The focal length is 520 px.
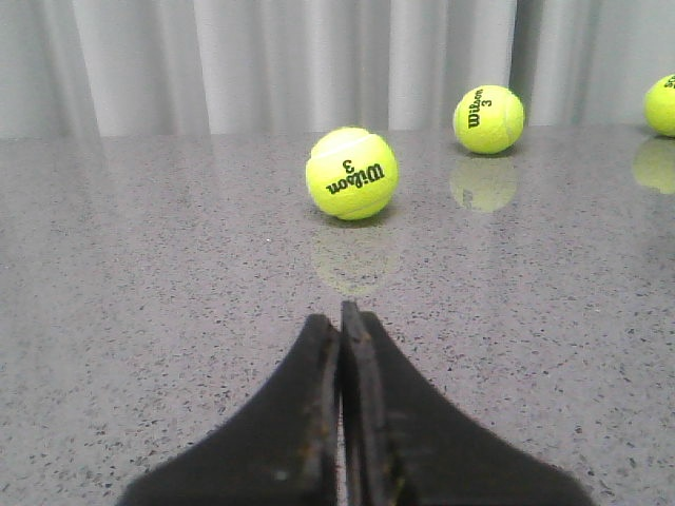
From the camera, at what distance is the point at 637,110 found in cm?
64.3

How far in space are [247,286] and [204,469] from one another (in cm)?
24.6

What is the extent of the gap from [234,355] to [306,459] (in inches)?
7.45

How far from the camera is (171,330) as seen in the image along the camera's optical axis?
0.266m

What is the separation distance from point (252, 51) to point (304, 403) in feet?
1.958

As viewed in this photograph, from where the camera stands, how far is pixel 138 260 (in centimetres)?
34.0

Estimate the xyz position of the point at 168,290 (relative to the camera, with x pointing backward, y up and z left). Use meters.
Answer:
(-0.304, -0.036, 0.100)

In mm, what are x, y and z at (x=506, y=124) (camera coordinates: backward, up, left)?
(-490, 99, -159)

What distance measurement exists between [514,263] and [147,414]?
21.8cm

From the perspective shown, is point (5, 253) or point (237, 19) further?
point (237, 19)

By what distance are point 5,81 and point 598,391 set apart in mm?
703

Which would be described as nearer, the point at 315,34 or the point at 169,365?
the point at 169,365

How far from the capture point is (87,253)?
355 millimetres

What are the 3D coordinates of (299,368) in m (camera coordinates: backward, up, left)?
(-0.093, -0.025, 0.007)

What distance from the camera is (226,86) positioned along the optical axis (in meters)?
0.626

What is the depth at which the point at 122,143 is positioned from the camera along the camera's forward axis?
626mm

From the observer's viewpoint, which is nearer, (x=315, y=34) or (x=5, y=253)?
(x=5, y=253)

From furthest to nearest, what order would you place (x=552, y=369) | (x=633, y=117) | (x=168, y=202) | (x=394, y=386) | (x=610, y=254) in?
(x=633, y=117), (x=168, y=202), (x=610, y=254), (x=552, y=369), (x=394, y=386)

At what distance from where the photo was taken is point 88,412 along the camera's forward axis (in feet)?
0.711

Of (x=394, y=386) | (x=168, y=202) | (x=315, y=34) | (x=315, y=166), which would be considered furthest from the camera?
(x=315, y=34)

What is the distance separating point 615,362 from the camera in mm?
230

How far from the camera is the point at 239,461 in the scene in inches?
2.46

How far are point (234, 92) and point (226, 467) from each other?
613mm
